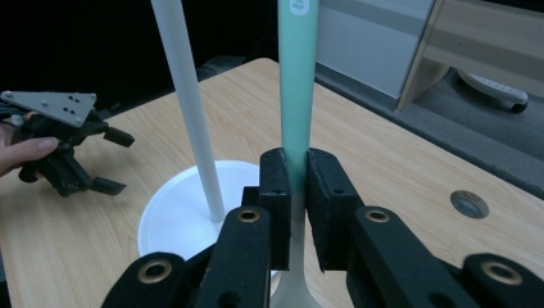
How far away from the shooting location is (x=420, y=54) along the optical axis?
4.336ft

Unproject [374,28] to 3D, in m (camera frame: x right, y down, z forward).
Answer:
(0.522, -0.636, 1.413)

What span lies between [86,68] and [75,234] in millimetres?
1243

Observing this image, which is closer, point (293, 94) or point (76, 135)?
point (293, 94)

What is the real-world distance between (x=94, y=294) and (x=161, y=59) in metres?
1.462

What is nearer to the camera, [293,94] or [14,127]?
[293,94]

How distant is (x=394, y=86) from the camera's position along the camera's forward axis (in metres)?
1.492

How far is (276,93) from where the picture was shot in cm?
60.6

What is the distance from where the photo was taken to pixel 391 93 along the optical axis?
4.992ft

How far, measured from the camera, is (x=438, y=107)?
1.569m

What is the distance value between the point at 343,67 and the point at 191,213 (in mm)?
1537

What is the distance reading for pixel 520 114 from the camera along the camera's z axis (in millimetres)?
1520

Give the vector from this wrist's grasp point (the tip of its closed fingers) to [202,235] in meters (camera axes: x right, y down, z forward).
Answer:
(-0.096, 0.096, 0.236)

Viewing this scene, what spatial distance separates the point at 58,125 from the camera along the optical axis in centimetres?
34.1

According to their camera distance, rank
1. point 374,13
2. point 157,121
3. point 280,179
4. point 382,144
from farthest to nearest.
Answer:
1. point 374,13
2. point 157,121
3. point 382,144
4. point 280,179

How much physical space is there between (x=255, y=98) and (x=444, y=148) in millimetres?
1148

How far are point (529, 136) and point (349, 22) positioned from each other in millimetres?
1075

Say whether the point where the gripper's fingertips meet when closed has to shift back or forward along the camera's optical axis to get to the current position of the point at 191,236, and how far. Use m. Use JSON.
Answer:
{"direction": "forward", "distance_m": 0.234}

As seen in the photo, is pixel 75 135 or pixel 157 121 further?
pixel 157 121

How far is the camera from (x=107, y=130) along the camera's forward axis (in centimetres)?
42.2

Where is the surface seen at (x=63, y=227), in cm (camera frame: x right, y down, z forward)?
(-27.7, 9.9, 36.8)

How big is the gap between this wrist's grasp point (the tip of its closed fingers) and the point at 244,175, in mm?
313

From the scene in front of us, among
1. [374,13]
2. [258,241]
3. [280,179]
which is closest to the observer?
[258,241]

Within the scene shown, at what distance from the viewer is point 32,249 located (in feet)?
1.133

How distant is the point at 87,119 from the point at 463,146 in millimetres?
1512

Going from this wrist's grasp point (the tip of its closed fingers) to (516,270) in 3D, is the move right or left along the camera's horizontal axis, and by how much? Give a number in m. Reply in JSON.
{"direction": "right", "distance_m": 0.038}

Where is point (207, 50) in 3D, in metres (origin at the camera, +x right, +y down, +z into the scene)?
(-0.399, -0.640, 1.729)
